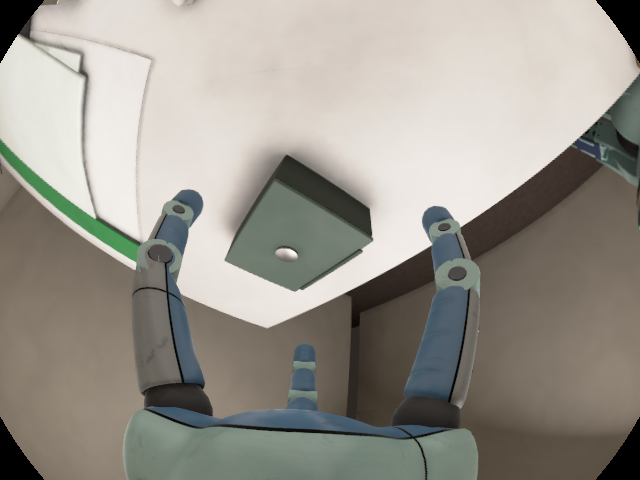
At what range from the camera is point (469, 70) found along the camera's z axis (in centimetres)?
13.3

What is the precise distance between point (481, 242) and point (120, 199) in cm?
192.0

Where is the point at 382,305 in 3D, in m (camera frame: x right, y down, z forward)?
(0.656, 0.688, 2.180)

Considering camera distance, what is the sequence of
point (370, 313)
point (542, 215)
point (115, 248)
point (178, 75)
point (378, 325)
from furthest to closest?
point (370, 313) → point (378, 325) → point (542, 215) → point (115, 248) → point (178, 75)

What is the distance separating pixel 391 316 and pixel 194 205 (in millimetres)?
2196

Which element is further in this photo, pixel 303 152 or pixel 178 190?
pixel 178 190

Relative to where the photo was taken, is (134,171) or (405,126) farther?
(134,171)

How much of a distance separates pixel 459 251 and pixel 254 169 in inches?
9.55

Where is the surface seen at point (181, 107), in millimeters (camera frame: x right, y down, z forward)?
(-161, -154, 187)

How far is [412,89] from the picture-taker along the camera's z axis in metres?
0.16

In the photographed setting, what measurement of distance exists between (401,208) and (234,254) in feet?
0.79

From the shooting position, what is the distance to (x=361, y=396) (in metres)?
1.76

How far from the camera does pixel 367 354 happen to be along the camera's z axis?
2005 mm

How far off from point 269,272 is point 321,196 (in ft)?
0.51

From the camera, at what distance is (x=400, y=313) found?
1.93 meters

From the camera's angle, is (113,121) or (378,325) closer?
(113,121)

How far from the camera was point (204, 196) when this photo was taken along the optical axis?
293 mm

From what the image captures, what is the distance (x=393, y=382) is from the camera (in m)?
1.58

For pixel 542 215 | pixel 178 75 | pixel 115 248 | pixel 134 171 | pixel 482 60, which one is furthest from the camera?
pixel 542 215

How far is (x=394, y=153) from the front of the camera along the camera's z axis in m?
0.22

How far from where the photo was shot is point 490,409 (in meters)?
0.81

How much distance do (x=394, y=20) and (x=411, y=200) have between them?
0.703ft

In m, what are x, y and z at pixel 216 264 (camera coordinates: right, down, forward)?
(-0.224, 0.053, 0.439)
